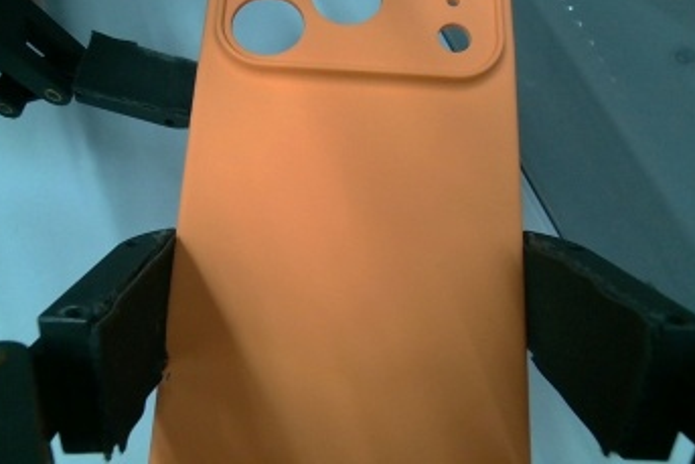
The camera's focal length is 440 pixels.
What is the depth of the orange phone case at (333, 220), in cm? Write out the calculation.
Physical size ≈ 6.4 cm
Opposite edges: (179, 220), (519, 220)
Size in pixels = 519 − 179 = 340 px
Depth = focal length × physical size ÷ size in pixels = 440 × 6.4 ÷ 340 = 8.3 cm
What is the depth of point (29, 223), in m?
0.173
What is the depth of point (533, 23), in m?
0.181
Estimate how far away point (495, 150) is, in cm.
8.4
